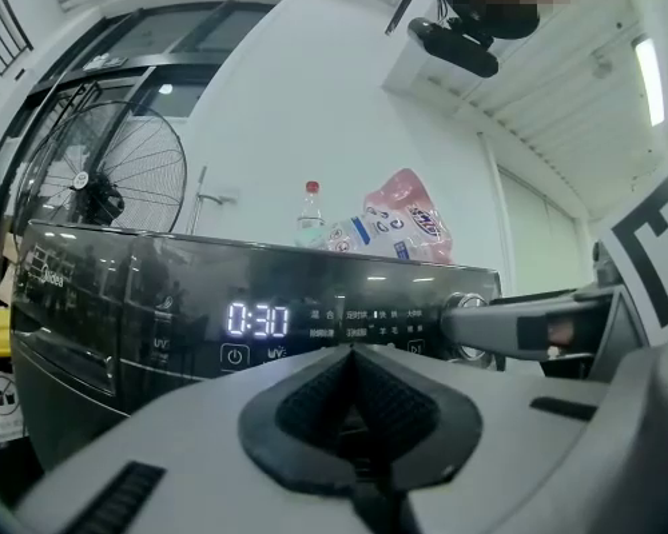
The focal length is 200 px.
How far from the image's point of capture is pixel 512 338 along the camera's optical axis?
8.8 centimetres

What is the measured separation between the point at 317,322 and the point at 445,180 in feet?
4.723

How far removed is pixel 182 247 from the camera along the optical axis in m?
0.118

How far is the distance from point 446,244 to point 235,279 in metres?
0.323

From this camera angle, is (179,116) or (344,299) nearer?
(344,299)

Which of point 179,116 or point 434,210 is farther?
point 179,116

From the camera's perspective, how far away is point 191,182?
0.770 m

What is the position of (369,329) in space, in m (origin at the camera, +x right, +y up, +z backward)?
(0.025, -0.046, -0.144)

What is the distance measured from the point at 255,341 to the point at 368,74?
6.029ft

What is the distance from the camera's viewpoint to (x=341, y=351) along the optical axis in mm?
106

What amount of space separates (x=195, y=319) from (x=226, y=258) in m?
0.044

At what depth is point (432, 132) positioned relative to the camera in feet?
3.974

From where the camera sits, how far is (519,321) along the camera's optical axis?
0.282 ft

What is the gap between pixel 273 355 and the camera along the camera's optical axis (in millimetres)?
123

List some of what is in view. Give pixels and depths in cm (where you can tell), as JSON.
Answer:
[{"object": "bottle", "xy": [310, 215], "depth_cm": 42.3}, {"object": "fan", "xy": [118, 176]}]

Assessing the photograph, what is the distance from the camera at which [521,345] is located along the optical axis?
0.082m

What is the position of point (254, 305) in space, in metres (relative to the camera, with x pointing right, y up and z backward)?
(-0.051, -0.025, -0.126)

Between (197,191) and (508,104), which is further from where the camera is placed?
(508,104)
